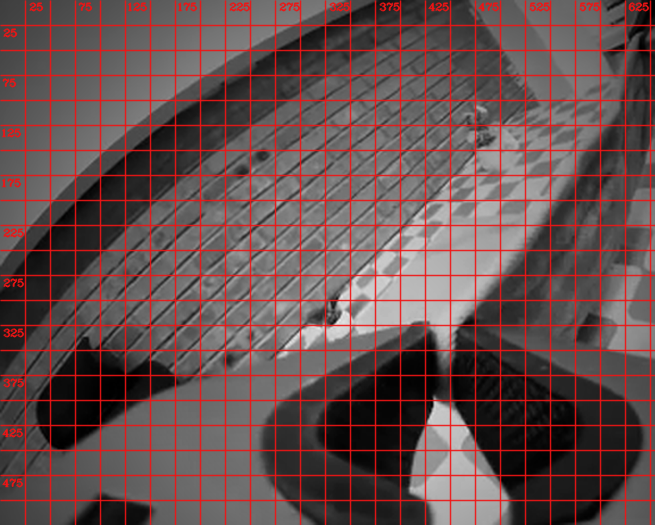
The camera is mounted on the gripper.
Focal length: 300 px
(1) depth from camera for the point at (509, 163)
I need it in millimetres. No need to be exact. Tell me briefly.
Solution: Its depth is about 673 millimetres.
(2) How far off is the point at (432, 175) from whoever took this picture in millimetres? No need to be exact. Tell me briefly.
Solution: About 936 millimetres from the camera.
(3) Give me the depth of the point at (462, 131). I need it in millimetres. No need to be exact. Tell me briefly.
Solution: I'd say 930 millimetres.
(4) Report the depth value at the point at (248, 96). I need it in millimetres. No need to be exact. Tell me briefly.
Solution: About 818 millimetres from the camera.
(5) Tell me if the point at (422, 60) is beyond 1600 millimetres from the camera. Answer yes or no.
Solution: no
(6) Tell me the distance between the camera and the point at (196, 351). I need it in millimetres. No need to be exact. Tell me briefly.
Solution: Its depth is about 908 millimetres.
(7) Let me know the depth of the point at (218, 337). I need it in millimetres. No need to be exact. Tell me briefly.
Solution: 912 millimetres, roughly.
